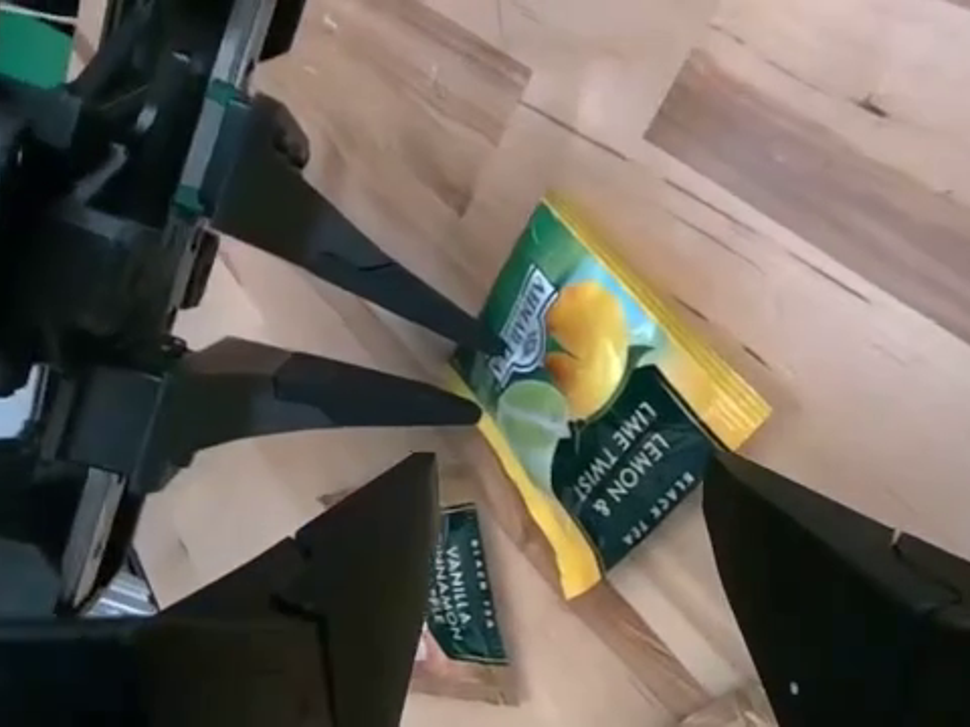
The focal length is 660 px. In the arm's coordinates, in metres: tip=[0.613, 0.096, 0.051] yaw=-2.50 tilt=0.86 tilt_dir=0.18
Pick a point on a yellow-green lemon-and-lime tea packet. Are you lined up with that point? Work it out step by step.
Yellow-green lemon-and-lime tea packet: at (611, 423)
Going straight down, the gripper lands at: (712, 448)
Error right in the picture ≈ -0.023 m
Error up in the picture ≈ 0.004 m
Picture right, in the arm's axes = (cos(yaw), sin(yaw)) = (cos(-2.50), sin(-2.50)) = (-0.801, -0.598)
Picture up, in the arm's axes = (-sin(yaw), cos(yaw)) = (0.598, -0.801)
Move = error right × picture right + error up × picture up = -0.023 × (-0.801, -0.598) + 0.004 × (0.598, -0.801) = (0.021, 0.011) m
New position = tip + move = (0.613, 0.096) + (0.021, 0.011) = (0.634, 0.107) m
Length of the move = √(0.021² + 0.011²) = 0.024 m
Lined up (within 0.02 m)? 0.024 ≥ 0.02, so no
